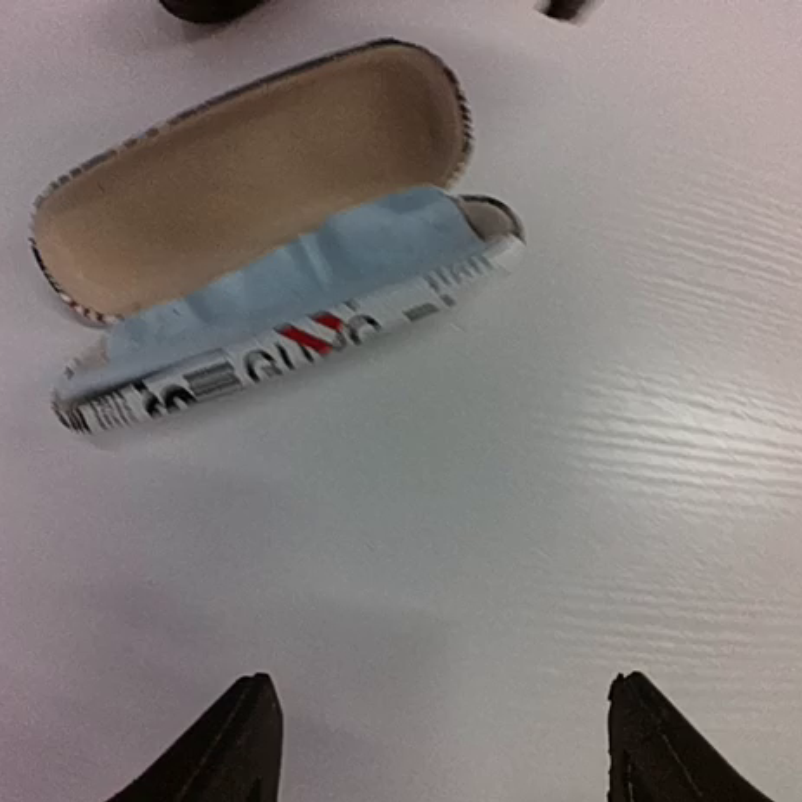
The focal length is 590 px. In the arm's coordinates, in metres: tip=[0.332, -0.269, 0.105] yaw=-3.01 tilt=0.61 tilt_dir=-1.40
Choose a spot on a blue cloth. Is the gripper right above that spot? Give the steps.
Blue cloth: pixel (378, 243)
Spot straight below the gripper: (451, 612)
Gap right in the picture ≈ -0.023 m
Gap up in the picture ≈ 0.122 m
Picture right, in the arm's axes = (cos(yaw), sin(yaw)) = (cos(-3.01), sin(-3.01)) = (-0.991, -0.131)
Picture up, in the arm's axes = (-sin(yaw), cos(yaw)) = (0.131, -0.991)
Move = gap right · picture right + gap up · picture up = -0.023 · (-0.991, -0.131) + 0.122 · (0.131, -0.991) = (0.039, -0.118) m
Target = tip + move = (0.332, -0.269) + (0.039, -0.118) = (0.371, -0.387) m
Distance to move = √(0.039² + (-0.118)²) = 0.124 m
Lined up (within 0.02 m)? 0.124 ≥ 0.02, so no
